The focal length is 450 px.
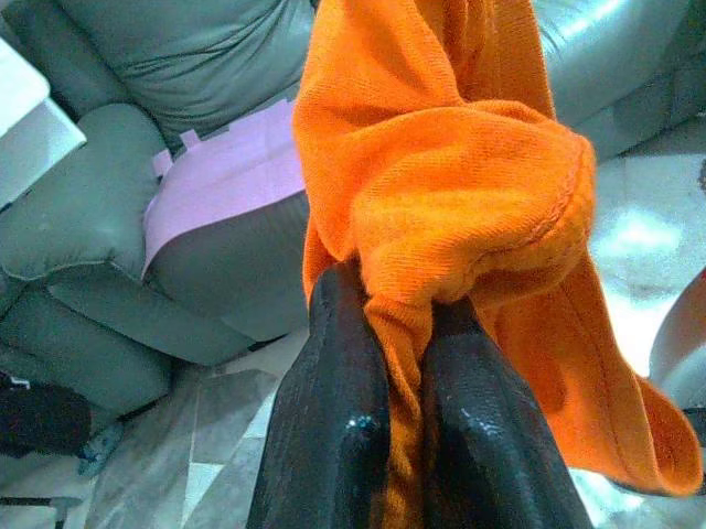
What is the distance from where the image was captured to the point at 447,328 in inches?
2.67

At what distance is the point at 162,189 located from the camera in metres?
0.952

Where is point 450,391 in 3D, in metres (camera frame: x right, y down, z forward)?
(0.013, 0.018, 0.060)

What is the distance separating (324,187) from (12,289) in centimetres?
92.8

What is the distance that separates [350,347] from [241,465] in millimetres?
1009

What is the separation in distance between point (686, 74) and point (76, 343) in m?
1.374

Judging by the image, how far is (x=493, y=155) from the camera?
0.073m

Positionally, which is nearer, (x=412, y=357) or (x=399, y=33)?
(x=412, y=357)

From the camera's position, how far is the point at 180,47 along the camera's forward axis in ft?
3.427

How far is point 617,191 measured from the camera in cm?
97.7

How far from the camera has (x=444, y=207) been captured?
72 mm

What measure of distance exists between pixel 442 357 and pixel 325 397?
0.018m

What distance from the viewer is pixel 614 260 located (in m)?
0.891

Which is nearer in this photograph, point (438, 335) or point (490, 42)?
point (438, 335)

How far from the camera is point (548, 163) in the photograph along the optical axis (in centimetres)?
6.9

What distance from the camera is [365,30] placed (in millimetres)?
91

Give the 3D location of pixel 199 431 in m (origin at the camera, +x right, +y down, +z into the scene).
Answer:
(-0.365, 0.399, 1.044)

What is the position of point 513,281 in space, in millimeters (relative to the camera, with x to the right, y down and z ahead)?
(29, 4, 82)

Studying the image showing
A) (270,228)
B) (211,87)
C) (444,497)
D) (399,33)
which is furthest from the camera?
(211,87)

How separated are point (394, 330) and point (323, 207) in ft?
0.138

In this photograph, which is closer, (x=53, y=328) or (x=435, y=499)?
(x=435, y=499)

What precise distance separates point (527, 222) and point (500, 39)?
5.7 centimetres

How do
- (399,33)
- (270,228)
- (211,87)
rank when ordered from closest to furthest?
1. (399,33)
2. (270,228)
3. (211,87)
